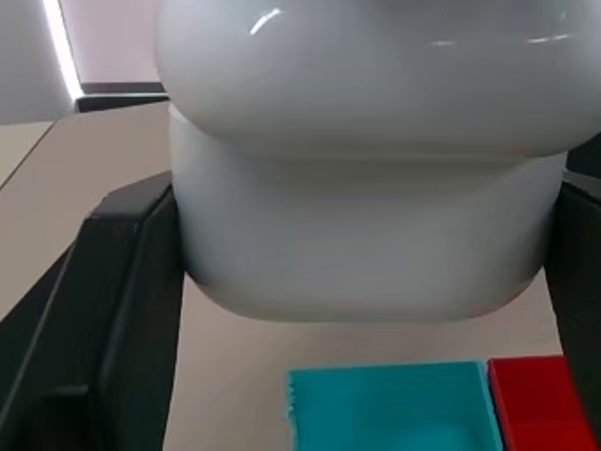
Which is further into the scene, the spot at pixel (317, 52) or the spot at pixel (197, 262)?
The spot at pixel (197, 262).
Estimate depth: the spot at pixel (204, 183).
Around 85 mm.
is the spot at pixel (219, 77) closer than 100 mm to the camera
Yep.
Find the distance between the spot at pixel (254, 165) and the camera.
Around 82 mm.
How far apart are the spot at pixel (254, 165) and the spot at pixel (204, 183) in real space, point to point?
Around 7 mm.
Need depth of the spot at pixel (449, 88) from the camera.
Around 71 mm.
What is the depth value of the spot at pixel (381, 122)?
Around 72 mm.
Any idea how far the spot at pixel (197, 262) is from the spot at pixel (449, 88)?
Around 40 mm.
